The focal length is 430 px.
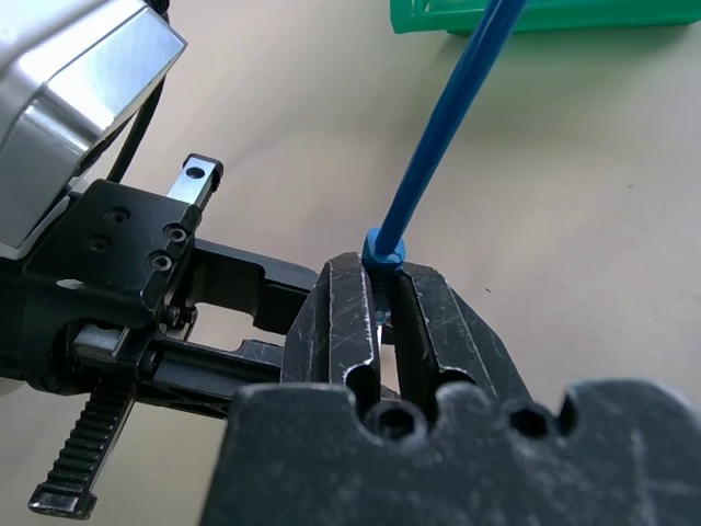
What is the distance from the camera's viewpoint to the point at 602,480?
37 mm

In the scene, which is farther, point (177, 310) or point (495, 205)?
point (495, 205)

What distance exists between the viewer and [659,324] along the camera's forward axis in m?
0.111

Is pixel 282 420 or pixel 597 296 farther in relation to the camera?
pixel 597 296

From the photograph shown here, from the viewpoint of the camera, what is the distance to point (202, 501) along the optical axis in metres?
0.135

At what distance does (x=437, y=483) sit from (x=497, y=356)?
0.111 feet

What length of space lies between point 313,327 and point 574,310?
0.283ft

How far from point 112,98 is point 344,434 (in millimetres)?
60

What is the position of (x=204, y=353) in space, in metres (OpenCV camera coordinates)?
(-0.033, 0.022, 0.103)

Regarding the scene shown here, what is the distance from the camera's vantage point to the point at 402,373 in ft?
0.249

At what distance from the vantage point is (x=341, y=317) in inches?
2.83

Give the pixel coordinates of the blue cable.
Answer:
(439, 143)

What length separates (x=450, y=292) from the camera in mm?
83

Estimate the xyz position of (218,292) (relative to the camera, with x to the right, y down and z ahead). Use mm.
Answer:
(-37, 9, 127)

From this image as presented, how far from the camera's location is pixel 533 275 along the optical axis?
132 mm

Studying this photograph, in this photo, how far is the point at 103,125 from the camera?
0.208ft

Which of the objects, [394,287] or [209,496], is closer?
[209,496]
